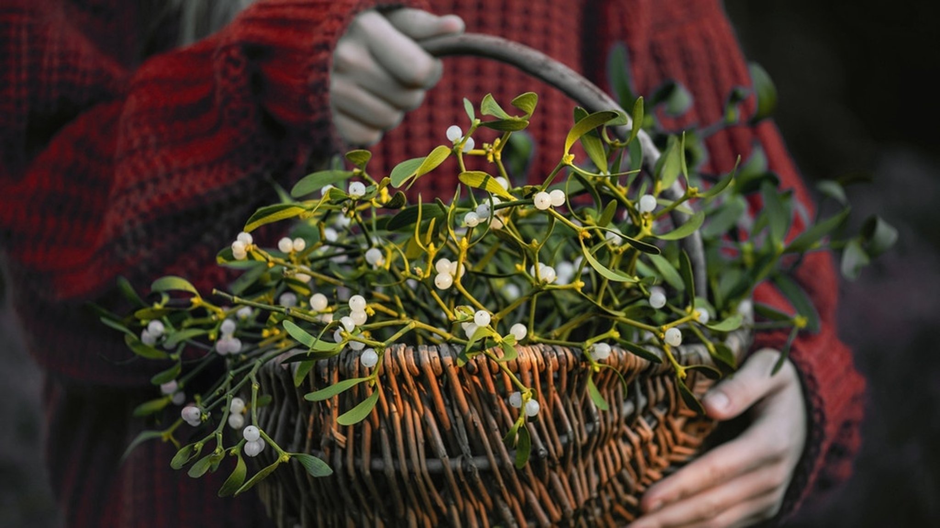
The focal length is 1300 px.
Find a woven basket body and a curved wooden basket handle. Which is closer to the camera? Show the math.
Woven basket body: pixel (469, 450), depth ≈ 92.4 cm
Curved wooden basket handle: pixel (578, 95), depth ≈ 103.9 cm
Depths: 92.4 < 103.9
Closer to the camera: woven basket body
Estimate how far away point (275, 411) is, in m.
0.97
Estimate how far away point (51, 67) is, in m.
1.28
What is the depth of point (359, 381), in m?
0.89
